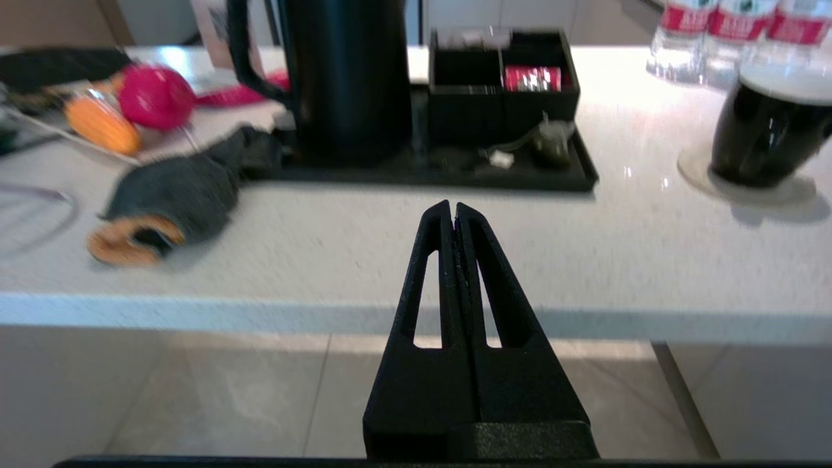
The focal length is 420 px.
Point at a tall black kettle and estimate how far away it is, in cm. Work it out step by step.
Position in the image: (348, 71)
Edges: (240, 82), (409, 82)
Size in the image = 409 − 240 = 169 px
True size ≈ 18.0 cm
Depth = focal length × true size / size in the image = 420 × 18.0 / 169 = 44.7 cm
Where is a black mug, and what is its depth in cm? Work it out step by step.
Position in the image: (764, 134)
Edges: (764, 187), (783, 65)
Size in the image = √((783 − 764)² + (187 − 65)²) = 123 px
True size ≈ 11.4 cm
Depth = focal length × true size / size in the image = 420 × 11.4 / 123 = 38.9 cm
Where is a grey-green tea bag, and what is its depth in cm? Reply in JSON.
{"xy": [552, 140], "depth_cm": 43.4}
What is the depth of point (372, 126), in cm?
45.8
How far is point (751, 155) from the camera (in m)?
0.392
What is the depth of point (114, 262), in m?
0.348
